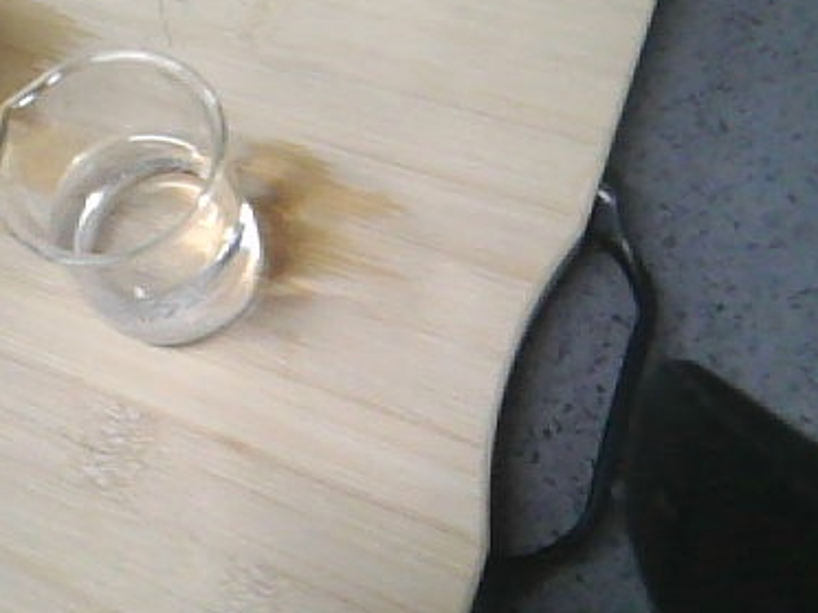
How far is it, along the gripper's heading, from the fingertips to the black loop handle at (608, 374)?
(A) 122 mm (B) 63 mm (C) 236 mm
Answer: (A) 122 mm
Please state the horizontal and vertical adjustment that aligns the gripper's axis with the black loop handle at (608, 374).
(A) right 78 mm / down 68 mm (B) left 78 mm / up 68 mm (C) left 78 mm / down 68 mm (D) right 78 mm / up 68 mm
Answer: (A) right 78 mm / down 68 mm
